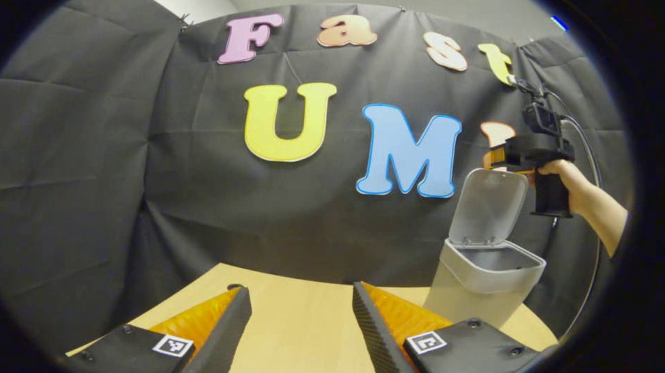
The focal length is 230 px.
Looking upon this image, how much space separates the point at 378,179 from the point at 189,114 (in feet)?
2.16

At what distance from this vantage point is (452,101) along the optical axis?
0.57 meters

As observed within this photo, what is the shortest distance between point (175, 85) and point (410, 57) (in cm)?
82.8

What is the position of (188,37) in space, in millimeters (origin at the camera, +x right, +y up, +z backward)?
(-545, 705, -567)

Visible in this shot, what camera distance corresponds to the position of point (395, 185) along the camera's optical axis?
23.13 inches

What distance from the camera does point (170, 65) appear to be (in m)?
0.58

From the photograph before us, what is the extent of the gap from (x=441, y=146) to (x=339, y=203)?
13.59 inches

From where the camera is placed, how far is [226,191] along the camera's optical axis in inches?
24.62

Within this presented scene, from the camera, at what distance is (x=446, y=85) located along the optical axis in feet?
1.85

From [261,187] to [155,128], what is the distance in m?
0.51

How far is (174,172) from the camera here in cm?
62.7

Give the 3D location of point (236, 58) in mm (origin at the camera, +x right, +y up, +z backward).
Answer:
(-302, 498, -587)

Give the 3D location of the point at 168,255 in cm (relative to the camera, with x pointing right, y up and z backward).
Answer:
(-62.7, -31.2, -65.6)

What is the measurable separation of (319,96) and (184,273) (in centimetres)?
86.9

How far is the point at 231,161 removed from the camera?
0.62 metres

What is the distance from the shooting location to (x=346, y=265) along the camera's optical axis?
630 millimetres

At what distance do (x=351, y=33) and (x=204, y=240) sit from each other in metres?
0.93

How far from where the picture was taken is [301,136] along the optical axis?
59.6 cm
